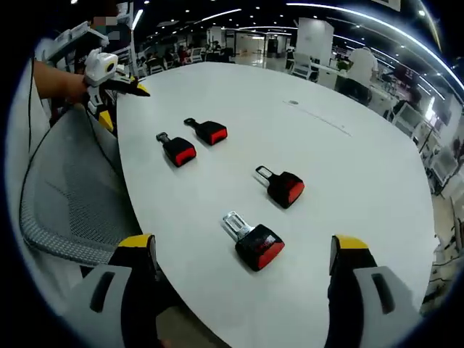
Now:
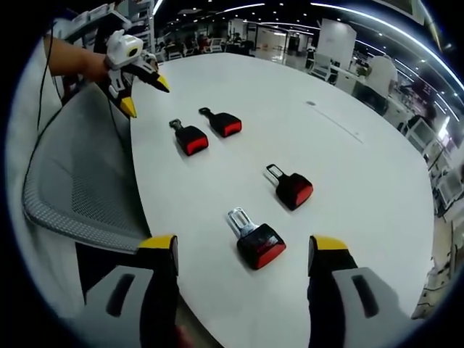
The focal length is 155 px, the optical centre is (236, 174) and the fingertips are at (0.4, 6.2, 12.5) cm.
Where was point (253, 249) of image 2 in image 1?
[251, 251]
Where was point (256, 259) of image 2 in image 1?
[256, 260]
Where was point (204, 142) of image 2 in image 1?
[192, 152]
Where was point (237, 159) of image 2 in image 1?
[226, 165]
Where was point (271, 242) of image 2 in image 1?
[269, 242]
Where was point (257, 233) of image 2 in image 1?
[253, 235]
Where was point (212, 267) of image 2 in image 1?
[213, 272]
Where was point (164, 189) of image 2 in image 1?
[158, 202]
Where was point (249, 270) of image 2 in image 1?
[251, 272]
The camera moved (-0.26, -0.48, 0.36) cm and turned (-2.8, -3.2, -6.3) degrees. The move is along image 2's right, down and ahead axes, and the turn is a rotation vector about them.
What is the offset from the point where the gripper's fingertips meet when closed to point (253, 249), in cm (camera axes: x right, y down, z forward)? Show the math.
Match in image 1: (251, 251)
Lens distortion: small
With the camera's turn undone = (251, 251) rotated by (2.8, 3.2, 6.3) degrees = (251, 244)
Disparity in y = 244 - 249 = -5 px, too small to triangulate
Estimated depth ≈ 17.0 cm
Right of the camera ≈ 2.0 cm
Down from the camera ≈ 9.1 cm
From the fingertips = (right, down, depth) - fingertips = (2.0, 9.1, 17.0) - (0.4, 6.2, 12.5) = (1.6, 2.9, 4.5) cm
Would the fingertips close on that exact spot? no
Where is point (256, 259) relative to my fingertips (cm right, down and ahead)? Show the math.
Match in image 1: (256, 260)
Lens distortion: too large to triangulate
Estimated depth ≈ 16.5 cm
Right of the camera ≈ 2.4 cm
Down from the camera ≈ 10.2 cm
From the fingertips = (right, down, depth) - fingertips = (2.4, 10.2, 16.5) - (0.4, 6.2, 12.5) = (2.0, 4.0, 4.0) cm
Would the fingertips close on that exact spot? no
